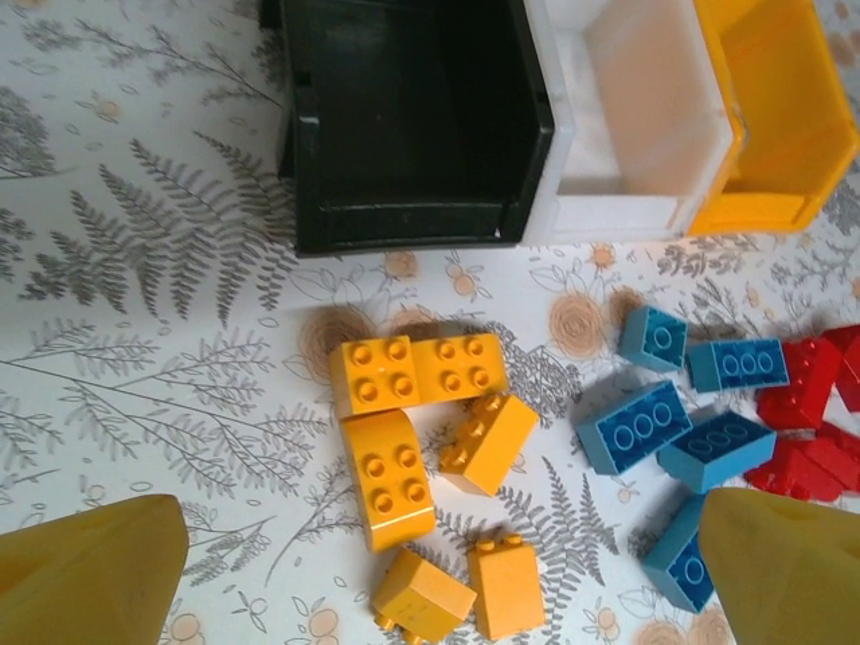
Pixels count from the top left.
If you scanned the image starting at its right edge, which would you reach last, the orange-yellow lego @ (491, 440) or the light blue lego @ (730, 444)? the orange-yellow lego
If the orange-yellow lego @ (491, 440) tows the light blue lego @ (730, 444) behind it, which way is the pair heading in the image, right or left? left
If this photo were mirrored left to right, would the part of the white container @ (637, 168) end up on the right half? no
